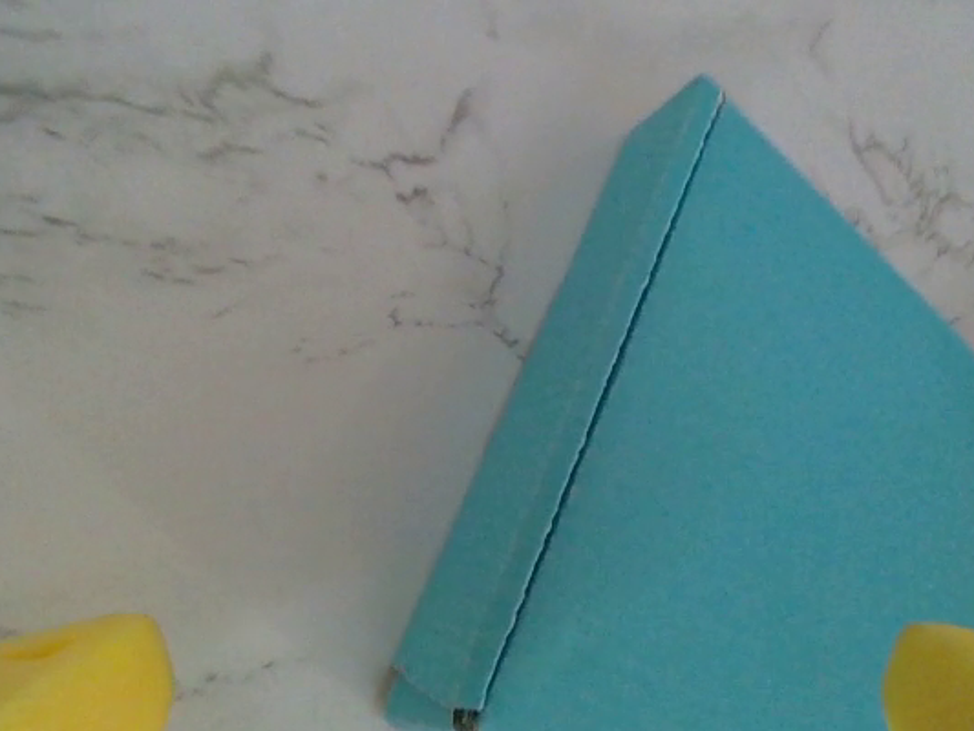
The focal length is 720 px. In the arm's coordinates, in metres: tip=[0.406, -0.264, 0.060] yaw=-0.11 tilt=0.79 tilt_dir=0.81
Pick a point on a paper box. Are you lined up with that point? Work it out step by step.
Paper box: pixel (797, 530)
Going straight down, the gripper lands at: (461, 633)
Offset right in the picture ≈ 0.072 m
Offset up in the picture ≈ 0.016 m
Picture right, in the arm's axes = (cos(yaw), sin(yaw)) = (cos(-0.11), sin(-0.11)) = (0.994, -0.110)
Picture up, in the arm's axes = (-sin(yaw), cos(yaw)) = (0.110, 0.994)
Move = offset right × picture right + offset up × picture up = 0.072 × (0.994, -0.110) + 0.016 × (0.110, 0.994) = (0.073, 0.008) m
Target = tip + move = (0.406, -0.264) + (0.073, 0.008) = (0.479, -0.256) m
Length of the move = √(0.073² + 0.008²) = 0.073 m
Lined up (within 0.02 m)? 0.073 ≥ 0.02, so no
